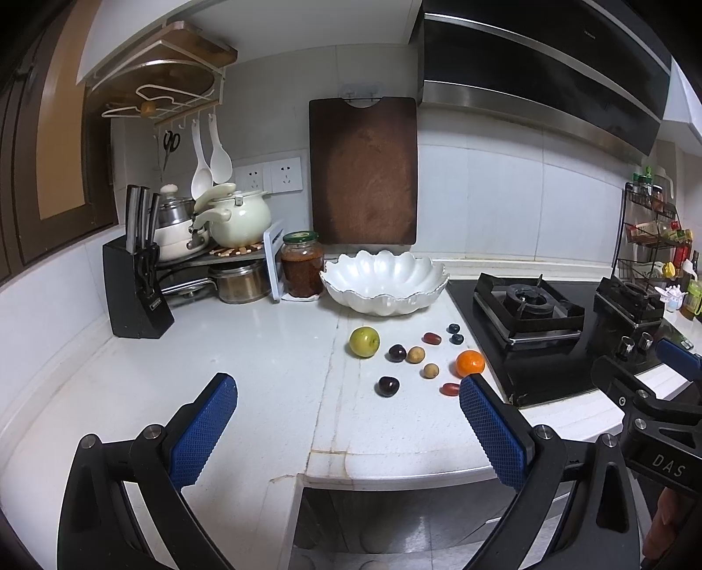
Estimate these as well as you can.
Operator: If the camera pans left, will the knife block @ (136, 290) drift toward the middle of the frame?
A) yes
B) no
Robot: A
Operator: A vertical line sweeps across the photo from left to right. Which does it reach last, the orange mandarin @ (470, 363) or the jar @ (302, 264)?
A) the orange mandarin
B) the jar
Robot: A
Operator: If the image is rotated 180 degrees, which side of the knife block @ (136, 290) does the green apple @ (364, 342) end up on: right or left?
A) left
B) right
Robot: A
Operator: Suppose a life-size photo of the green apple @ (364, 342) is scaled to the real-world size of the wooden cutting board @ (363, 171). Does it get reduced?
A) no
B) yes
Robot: A
